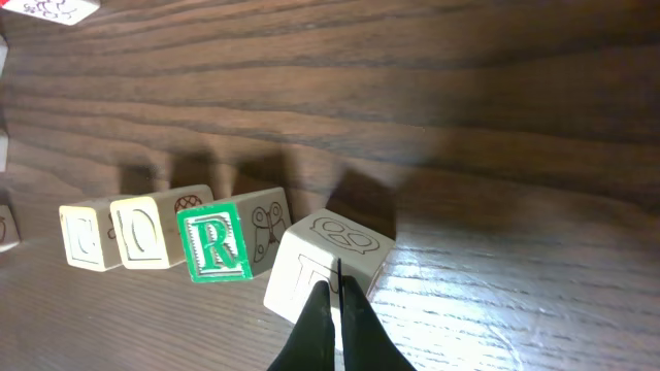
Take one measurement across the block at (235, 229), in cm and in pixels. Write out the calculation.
Actual span ~ 2.9 cm
Endpoints: (229, 198), (247, 280)
Span in the image = sqrt((247 - 229)**2 + (280 - 198)**2) = 84 px
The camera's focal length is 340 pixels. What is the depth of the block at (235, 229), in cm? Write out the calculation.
Depth = focal length * actual span / span in the image = 340 * 2.9 / 84 = 11.7 cm
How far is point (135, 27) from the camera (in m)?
0.163
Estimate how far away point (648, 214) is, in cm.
8.9
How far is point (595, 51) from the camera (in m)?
0.089
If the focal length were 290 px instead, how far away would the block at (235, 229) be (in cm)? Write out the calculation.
Depth = focal length * actual span / span in the image = 290 * 2.9 / 84 = 10.0 cm
